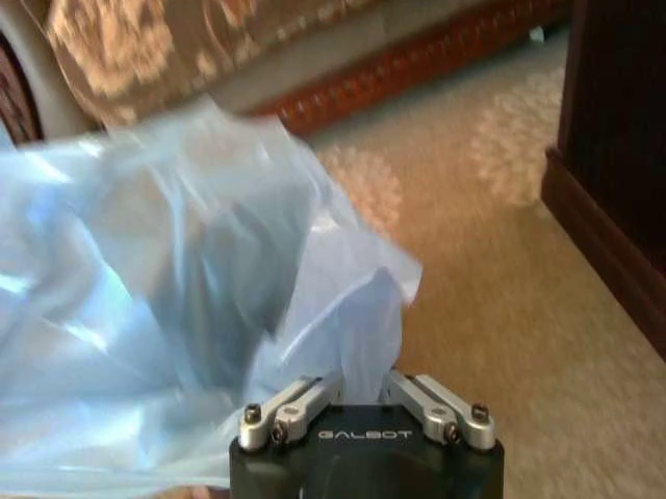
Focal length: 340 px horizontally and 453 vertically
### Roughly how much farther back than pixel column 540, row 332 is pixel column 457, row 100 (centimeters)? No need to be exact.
Approx. 38 cm.

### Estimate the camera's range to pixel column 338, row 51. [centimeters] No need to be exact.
Approx. 76 cm.

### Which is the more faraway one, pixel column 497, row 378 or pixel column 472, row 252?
Pixel column 472, row 252.

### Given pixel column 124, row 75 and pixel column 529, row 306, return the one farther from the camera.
Pixel column 124, row 75.

